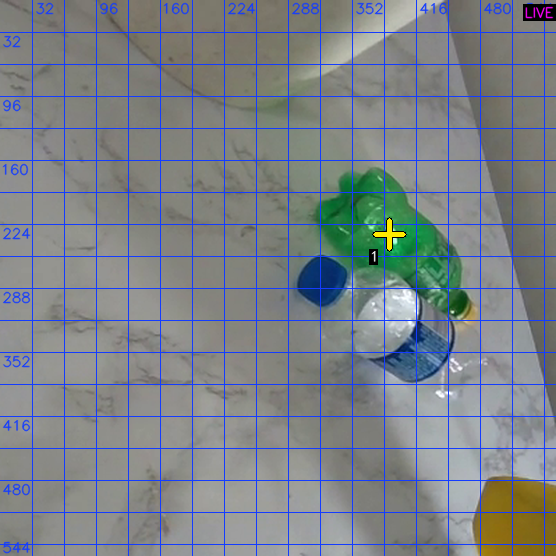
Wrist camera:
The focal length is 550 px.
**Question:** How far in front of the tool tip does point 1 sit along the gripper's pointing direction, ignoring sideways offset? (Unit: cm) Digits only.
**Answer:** 29.0

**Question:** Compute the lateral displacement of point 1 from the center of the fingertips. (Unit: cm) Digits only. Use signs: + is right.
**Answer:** 11.0

